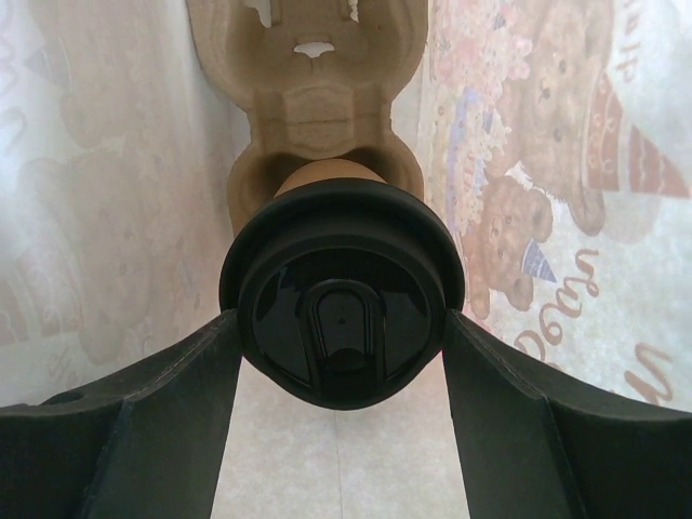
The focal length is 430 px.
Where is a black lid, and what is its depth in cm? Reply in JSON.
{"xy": [342, 276], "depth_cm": 13.3}
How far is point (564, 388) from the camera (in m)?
0.08
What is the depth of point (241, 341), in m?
0.14
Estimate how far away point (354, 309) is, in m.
0.14
